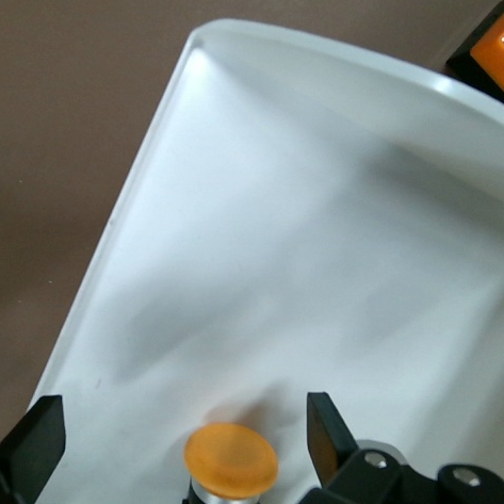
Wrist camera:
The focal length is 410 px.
(1) gap between jaw tips and the button at pixel [229, 460]?
Solution: 30 millimetres
